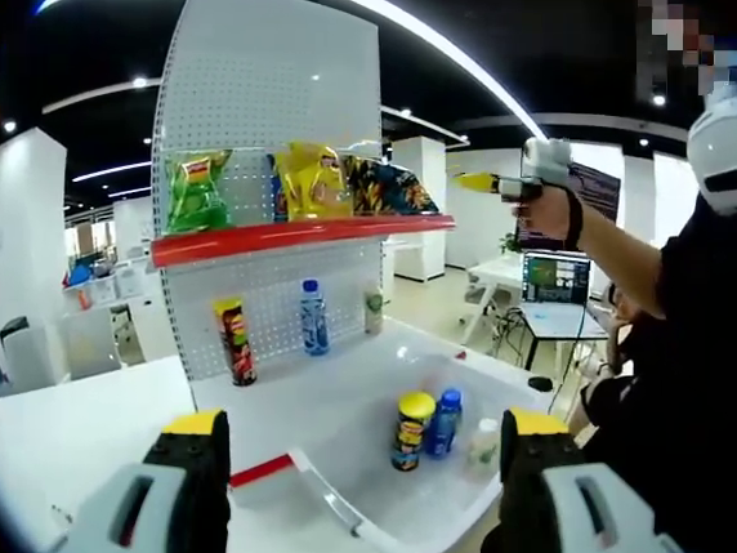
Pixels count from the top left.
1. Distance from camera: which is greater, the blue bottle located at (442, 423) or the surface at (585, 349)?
the surface at (585, 349)
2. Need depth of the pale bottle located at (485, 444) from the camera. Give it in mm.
420 millimeters
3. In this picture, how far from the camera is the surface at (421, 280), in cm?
482.8 centimeters
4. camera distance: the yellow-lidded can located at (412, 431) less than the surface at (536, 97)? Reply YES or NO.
YES
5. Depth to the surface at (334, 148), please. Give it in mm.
755 millimeters
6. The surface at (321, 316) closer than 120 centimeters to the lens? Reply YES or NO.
YES
